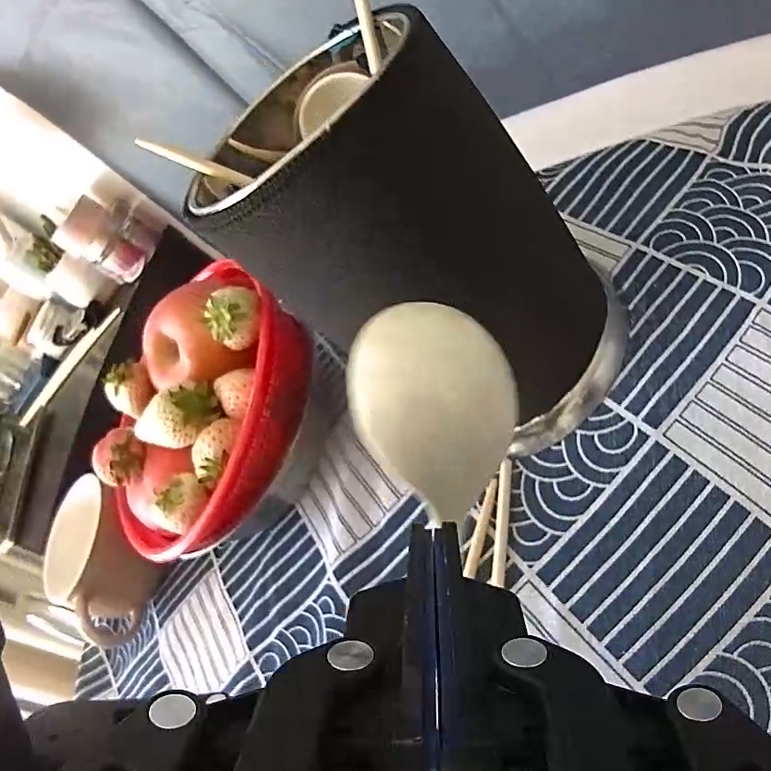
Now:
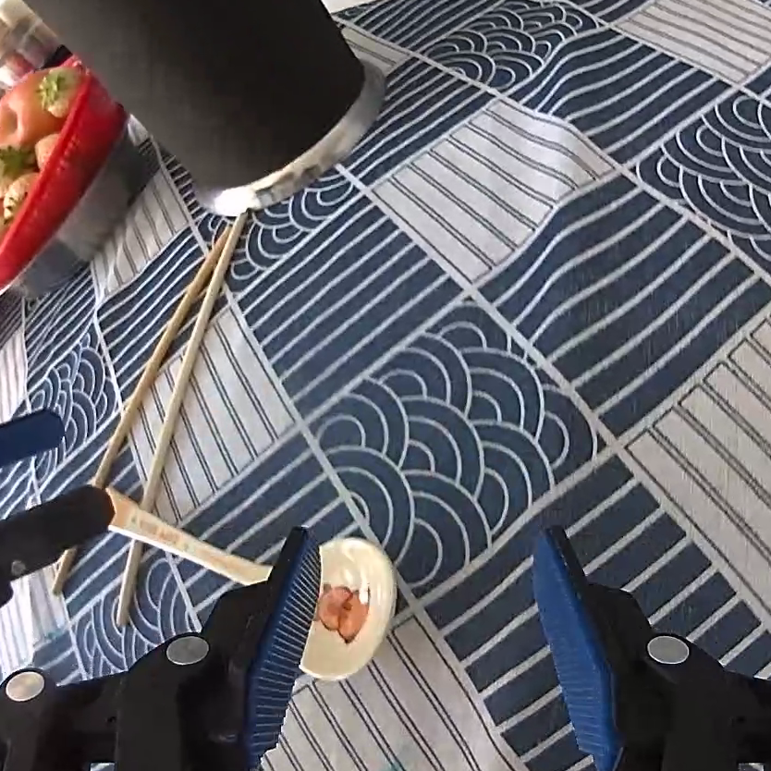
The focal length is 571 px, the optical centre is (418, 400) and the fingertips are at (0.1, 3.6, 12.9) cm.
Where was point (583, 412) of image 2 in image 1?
out of view
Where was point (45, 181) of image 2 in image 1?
[249, 437]
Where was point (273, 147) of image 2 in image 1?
[539, 390]
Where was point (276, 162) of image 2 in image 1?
[543, 404]
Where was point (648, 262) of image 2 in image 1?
out of view
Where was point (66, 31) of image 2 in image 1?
[278, 267]
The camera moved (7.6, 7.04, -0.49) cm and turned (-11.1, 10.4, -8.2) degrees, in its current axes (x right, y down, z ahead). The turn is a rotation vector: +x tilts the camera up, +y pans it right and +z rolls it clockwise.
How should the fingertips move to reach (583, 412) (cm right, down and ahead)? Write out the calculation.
Match in image 1: out of view, so can't triangulate
Depth ≈ 15.7 cm
Right of the camera ≈ 4.7 cm
Down from the camera ≈ 0.4 cm
From the fingertips = (right, down, depth) - fingertips = (4.7, 0.4, 15.7) - (0.1, 3.6, 12.9) = (4.6, -3.2, 2.8) cm
Is that point where the fingertips would close? no
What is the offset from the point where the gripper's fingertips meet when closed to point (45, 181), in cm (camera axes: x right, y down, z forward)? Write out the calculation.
Match in image 1: (249, 437)
Lens distortion: too large to triangulate
Depth ≈ 23.3 cm
Right of the camera ≈ -19.3 cm
Down from the camera ≈ -11.3 cm
From the fingertips = (right, down, depth) - fingertips = (-19.3, -11.3, 23.3) - (0.1, 3.6, 12.9) = (-19.4, -14.9, 10.4) cm
Is that point where the fingertips would close? no
